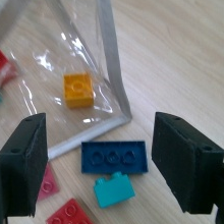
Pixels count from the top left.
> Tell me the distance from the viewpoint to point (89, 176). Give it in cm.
22.2 cm
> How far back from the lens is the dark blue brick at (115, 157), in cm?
22.3 cm
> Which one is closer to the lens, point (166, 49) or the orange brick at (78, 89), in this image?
The orange brick at (78, 89)
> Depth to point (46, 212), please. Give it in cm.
20.6 cm
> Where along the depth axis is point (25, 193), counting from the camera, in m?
0.068 m
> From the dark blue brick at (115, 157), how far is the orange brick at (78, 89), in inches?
3.1 in
